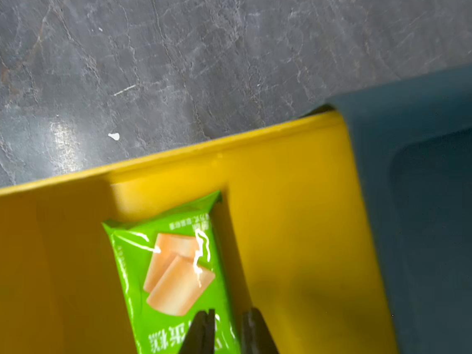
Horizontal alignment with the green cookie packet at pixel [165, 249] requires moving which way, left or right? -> left
